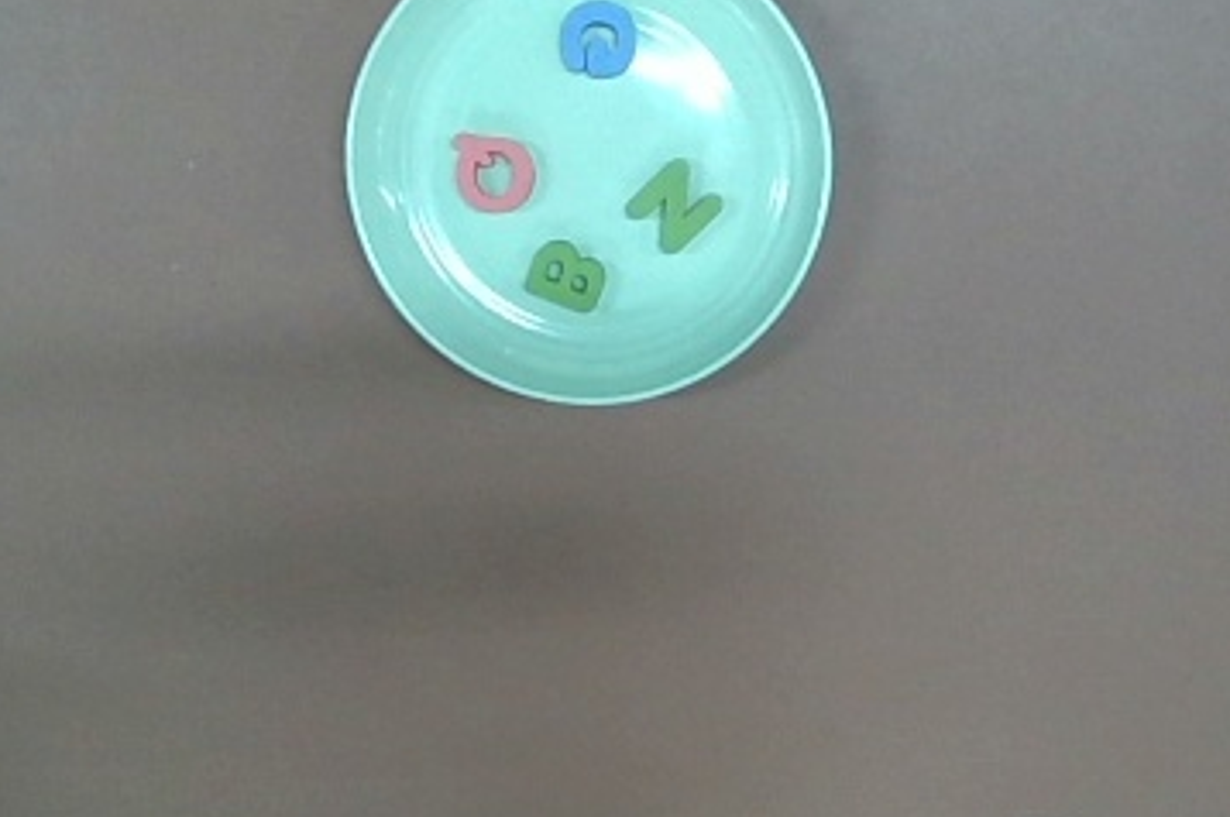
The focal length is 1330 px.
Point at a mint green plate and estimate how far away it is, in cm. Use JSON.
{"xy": [585, 125], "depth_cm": 55.9}
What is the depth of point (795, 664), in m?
0.601
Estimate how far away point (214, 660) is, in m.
0.610
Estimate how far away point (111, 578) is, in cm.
60.4
